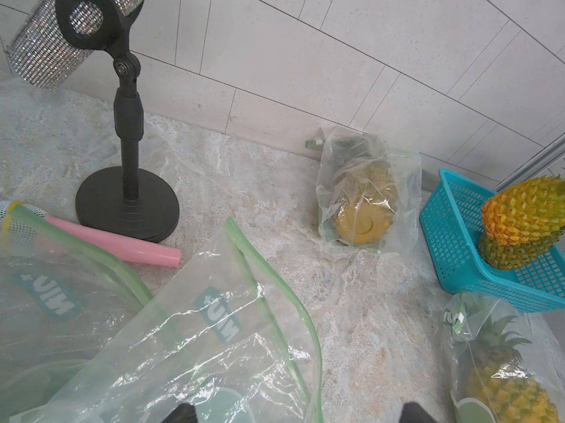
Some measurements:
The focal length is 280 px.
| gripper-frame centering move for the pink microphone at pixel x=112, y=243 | left by 19.9 cm, down by 4.2 cm |
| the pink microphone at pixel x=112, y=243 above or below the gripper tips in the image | above |
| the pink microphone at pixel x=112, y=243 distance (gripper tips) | 29.2 cm |
